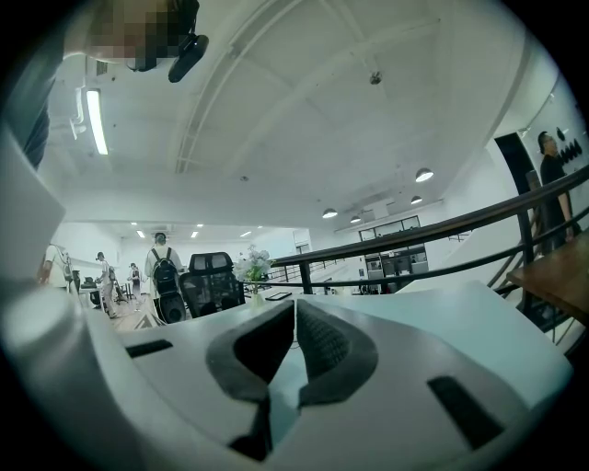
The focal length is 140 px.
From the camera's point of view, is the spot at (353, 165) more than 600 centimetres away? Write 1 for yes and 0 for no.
0
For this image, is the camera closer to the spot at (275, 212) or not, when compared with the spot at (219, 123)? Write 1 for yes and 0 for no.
0
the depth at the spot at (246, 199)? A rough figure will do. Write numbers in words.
Three hundred sixty-eight centimetres.
